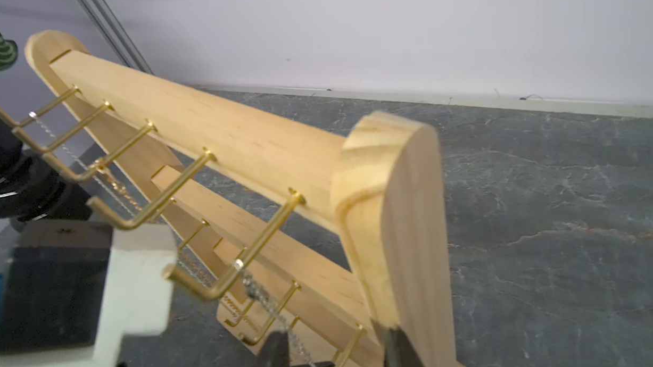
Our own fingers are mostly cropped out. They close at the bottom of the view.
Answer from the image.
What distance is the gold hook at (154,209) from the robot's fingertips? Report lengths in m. ~0.065 metres
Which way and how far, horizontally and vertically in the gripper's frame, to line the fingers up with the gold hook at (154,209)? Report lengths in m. left: 0.055 metres, up: 0.025 metres
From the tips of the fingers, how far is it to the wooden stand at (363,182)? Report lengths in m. ~0.053 metres
